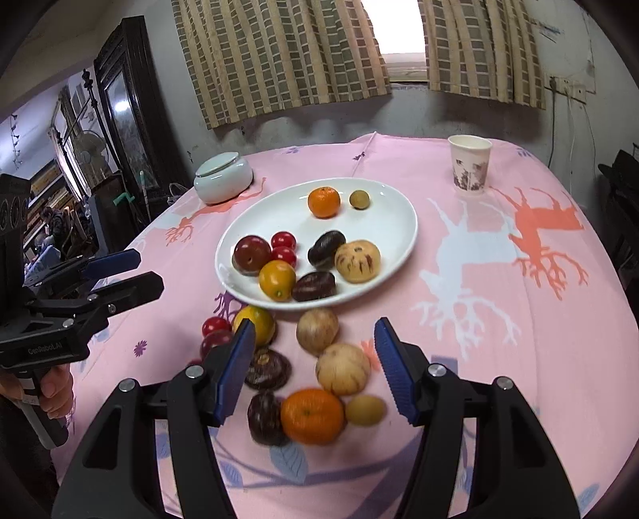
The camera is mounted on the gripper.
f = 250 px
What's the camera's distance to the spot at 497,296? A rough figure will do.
19 centimeters from the camera.
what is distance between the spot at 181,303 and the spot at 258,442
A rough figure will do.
I get 22 centimeters.
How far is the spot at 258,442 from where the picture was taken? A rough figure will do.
Looks like 14 centimeters.
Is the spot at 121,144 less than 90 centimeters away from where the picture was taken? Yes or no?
No.
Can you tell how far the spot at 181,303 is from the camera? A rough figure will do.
29 centimeters, roughly.
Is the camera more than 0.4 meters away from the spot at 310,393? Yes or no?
No.
